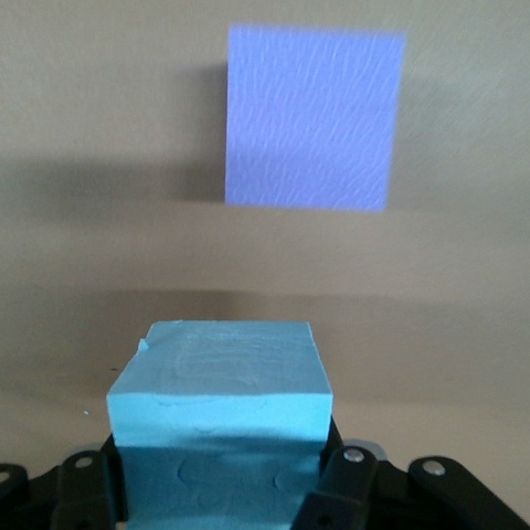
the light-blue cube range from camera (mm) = 120
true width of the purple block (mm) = 55
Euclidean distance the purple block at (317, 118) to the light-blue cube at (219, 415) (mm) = 98
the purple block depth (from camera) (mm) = 141
